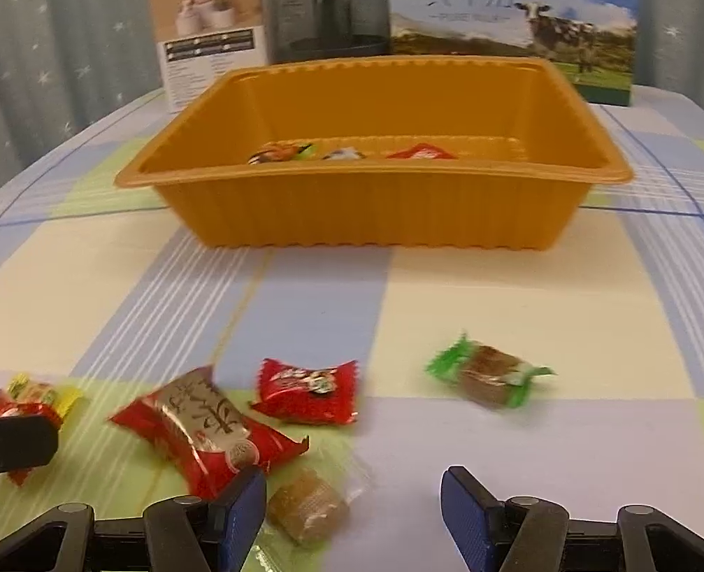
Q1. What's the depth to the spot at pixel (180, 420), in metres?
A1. 0.166 metres

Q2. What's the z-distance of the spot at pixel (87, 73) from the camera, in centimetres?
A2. 81.6 centimetres

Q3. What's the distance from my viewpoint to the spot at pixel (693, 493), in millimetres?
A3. 150 millimetres

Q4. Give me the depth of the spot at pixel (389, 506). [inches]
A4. 6.5 inches

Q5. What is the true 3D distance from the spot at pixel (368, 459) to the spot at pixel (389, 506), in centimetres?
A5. 2.2 centimetres

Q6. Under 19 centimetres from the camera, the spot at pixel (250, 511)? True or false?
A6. true

